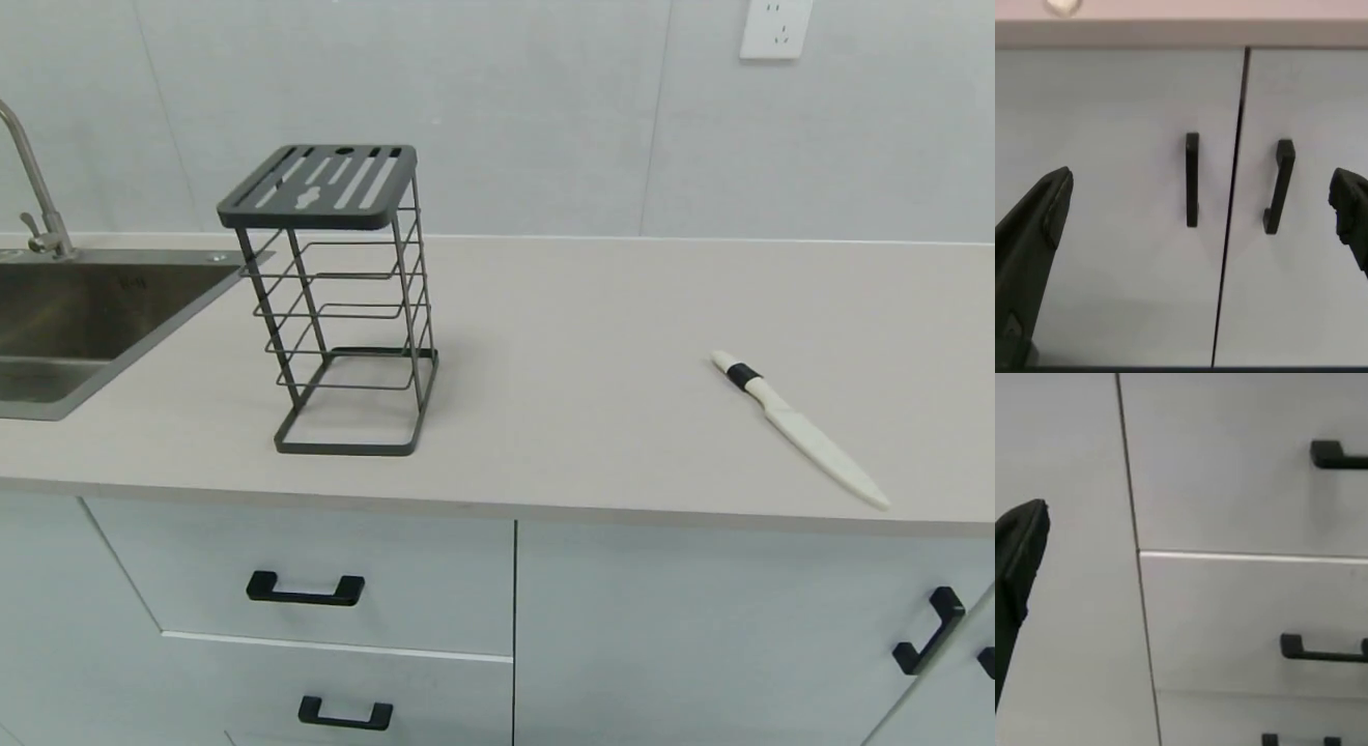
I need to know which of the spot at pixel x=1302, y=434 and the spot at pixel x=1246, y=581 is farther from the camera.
spot at pixel x=1246, y=581
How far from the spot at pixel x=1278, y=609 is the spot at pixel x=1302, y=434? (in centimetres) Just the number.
17.7
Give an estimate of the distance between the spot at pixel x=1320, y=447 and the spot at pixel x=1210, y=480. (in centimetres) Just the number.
8.6
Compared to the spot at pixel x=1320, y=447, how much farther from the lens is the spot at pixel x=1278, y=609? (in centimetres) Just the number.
11.9
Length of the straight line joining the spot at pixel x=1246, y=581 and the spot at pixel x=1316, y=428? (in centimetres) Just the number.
15.1
